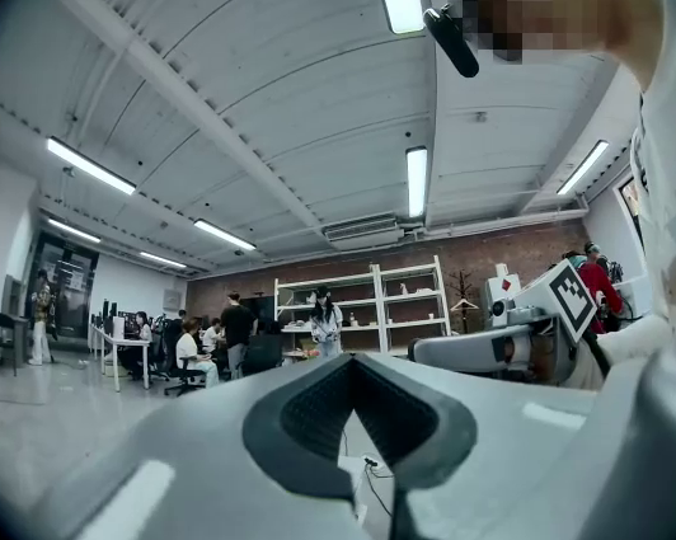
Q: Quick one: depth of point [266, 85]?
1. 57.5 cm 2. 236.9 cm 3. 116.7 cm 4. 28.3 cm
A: 3
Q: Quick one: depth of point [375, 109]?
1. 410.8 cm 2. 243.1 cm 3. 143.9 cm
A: 3
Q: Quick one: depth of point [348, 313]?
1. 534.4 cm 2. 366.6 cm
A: 2
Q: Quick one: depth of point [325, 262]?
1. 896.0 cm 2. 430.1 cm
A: 2
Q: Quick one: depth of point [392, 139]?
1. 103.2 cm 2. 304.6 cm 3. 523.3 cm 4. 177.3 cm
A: 4
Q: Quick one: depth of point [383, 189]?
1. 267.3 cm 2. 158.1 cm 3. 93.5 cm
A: 1
